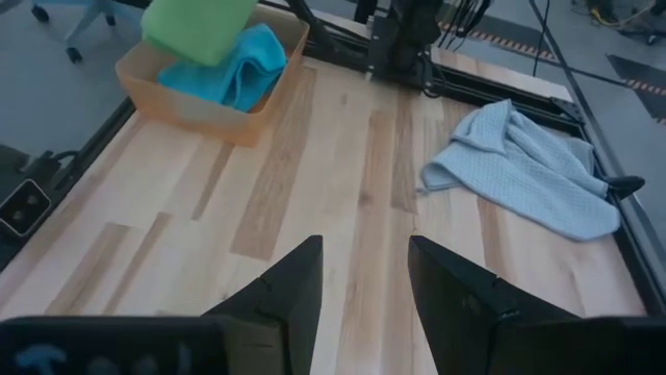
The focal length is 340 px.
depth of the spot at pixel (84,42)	1718 mm
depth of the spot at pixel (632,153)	2242 mm
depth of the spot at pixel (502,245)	453 mm
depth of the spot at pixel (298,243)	391 mm
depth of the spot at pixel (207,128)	441 mm
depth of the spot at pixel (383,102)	583 mm
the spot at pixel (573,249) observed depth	477 mm
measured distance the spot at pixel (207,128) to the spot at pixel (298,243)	195 mm
